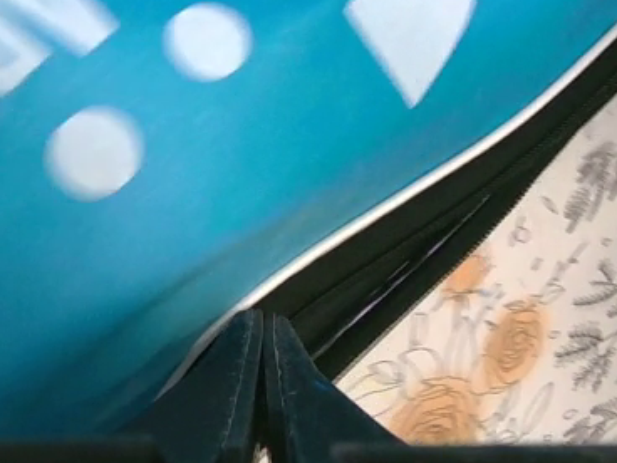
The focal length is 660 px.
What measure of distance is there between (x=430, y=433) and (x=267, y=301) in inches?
3.11

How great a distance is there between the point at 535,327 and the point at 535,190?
4.7 centimetres

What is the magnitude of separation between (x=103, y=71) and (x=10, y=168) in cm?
2.8

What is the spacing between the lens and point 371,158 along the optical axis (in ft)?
0.591

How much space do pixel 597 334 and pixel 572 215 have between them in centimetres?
5.1

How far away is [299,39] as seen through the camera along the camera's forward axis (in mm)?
162

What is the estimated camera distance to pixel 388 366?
0.617 ft

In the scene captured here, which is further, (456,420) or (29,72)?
(456,420)

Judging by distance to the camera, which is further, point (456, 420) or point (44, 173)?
point (456, 420)

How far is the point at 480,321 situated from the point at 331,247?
0.210ft

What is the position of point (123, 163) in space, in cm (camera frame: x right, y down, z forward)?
(-4.0, -1.5, 14.1)

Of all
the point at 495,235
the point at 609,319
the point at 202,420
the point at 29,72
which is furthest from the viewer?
the point at 609,319

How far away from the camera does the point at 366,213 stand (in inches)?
6.94

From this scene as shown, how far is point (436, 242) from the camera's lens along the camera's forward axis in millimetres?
191

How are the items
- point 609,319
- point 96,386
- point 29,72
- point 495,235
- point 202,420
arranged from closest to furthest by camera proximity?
point 202,420, point 29,72, point 96,386, point 495,235, point 609,319

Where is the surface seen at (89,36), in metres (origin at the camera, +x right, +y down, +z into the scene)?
(-0.046, -0.041, 0.135)

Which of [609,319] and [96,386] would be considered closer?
[96,386]

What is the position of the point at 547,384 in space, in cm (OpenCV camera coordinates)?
(8.3, 5.4, 23.2)

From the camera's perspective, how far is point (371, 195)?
0.178 metres

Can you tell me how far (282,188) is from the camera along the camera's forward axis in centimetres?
16.6

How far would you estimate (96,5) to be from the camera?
13.6 centimetres

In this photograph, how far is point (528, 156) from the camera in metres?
0.205
